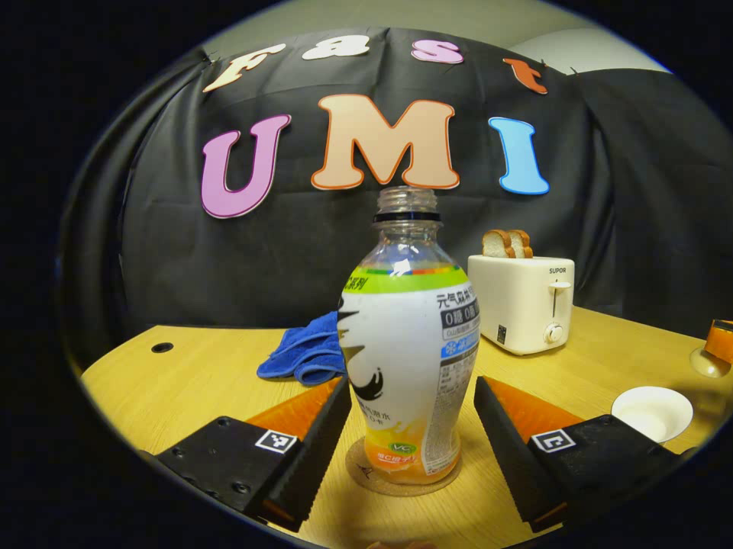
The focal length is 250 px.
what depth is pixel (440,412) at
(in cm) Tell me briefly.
9.5 centimetres.
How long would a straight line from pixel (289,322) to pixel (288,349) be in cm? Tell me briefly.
It's about 32.3 centimetres.
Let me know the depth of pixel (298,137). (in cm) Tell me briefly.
54.0 centimetres or so.
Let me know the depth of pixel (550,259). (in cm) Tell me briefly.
Estimated at 30.2 centimetres.
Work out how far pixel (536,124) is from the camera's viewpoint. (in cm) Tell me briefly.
Estimated at 53.4 centimetres.
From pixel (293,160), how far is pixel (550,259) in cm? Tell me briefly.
It comes to 62.5 centimetres.
